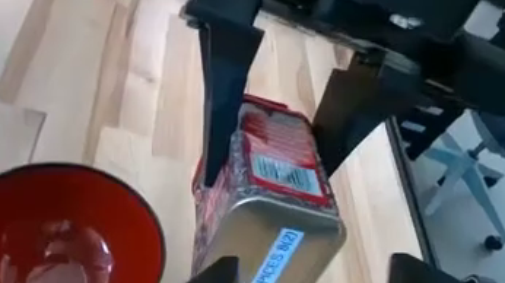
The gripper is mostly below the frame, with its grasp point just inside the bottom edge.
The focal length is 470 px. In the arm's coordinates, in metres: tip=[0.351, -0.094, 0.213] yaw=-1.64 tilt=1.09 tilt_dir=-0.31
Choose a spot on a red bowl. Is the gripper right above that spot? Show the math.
Red bowl: pixel (54, 253)
Spot straight below the gripper: below the image
Gap right in the image ≈ -0.071 m
Gap up in the image ≈ 0.099 m
Image right, in the arm's axes = (cos(yaw), sin(yaw)) = (cos(-1.64), sin(-1.64)) = (-0.069, -0.998)
Image up, in the arm's axes = (-sin(yaw), cos(yaw)) = (0.998, -0.069)
Move = gap right · image right + gap up · image up = -0.071 · (-0.069, -0.998) + 0.099 · (0.998, -0.069) = (0.104, 0.064) m
New position = tip + move = (0.351, -0.094) + (0.104, 0.064) = (0.455, -0.030) m
Distance to move = √(0.104² + 0.064²) = 0.122 m
Lined up (within 0.02 m)? 0.122 ≥ 0.02, so no
